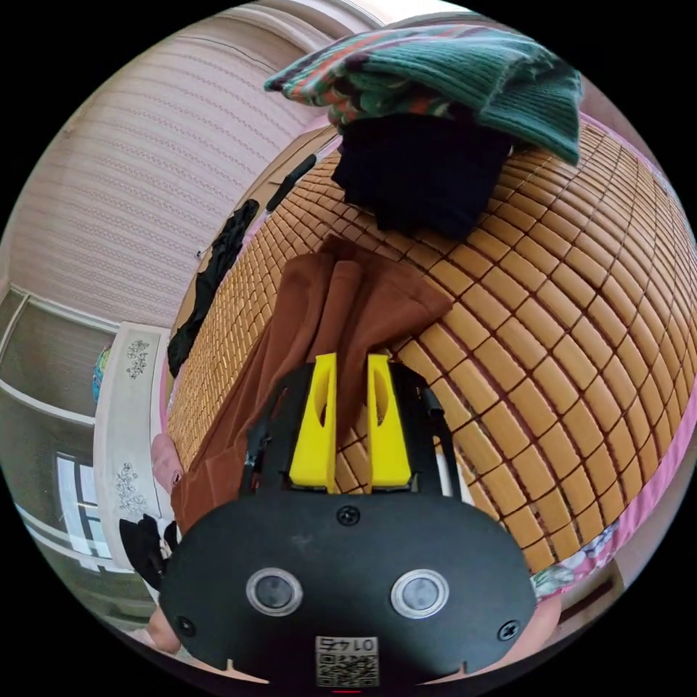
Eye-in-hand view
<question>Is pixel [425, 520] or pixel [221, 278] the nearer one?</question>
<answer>Pixel [425, 520]</answer>
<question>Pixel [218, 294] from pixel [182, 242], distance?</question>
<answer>118.5cm</answer>
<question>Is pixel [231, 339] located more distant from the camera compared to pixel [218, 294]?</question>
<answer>No</answer>
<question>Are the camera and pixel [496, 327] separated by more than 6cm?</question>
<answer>Yes</answer>
